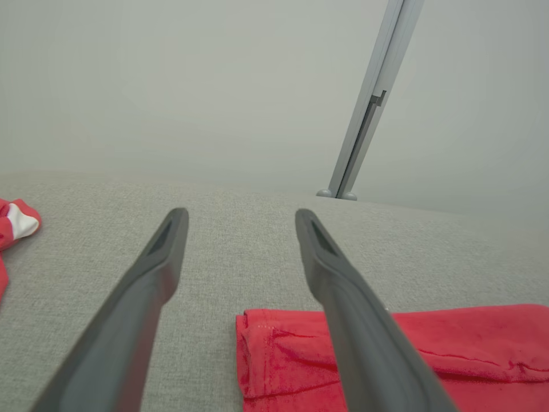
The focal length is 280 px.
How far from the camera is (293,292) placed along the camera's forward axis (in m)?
0.248

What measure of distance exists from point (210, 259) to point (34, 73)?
2.094 ft

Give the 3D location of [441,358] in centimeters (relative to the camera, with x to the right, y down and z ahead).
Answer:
(12.1, 11.1, 21.2)

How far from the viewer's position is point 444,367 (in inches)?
8.10

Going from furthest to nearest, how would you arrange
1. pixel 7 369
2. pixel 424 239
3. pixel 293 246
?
1. pixel 424 239
2. pixel 293 246
3. pixel 7 369

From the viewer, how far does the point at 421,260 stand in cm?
32.7

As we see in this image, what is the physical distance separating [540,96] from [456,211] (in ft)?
1.086

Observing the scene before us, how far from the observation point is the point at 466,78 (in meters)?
0.639

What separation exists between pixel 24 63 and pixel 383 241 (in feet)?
2.542

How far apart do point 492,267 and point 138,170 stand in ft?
2.301

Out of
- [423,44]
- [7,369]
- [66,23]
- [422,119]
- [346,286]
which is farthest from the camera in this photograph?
[422,119]

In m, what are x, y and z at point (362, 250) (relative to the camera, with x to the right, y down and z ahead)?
(0.097, 0.050, 0.323)

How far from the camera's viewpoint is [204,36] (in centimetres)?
54.8

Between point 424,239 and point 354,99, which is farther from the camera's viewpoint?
point 354,99

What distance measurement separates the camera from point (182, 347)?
0.188m

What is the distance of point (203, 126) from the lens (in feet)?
2.101

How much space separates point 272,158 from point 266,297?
0.498 meters

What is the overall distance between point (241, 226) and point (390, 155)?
21.19 inches

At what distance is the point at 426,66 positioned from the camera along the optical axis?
0.620 metres

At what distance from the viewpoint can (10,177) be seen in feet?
1.150

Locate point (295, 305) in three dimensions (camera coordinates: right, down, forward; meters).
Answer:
(0.017, 0.083, 0.236)

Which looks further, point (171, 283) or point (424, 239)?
point (424, 239)

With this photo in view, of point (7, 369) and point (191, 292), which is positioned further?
point (191, 292)
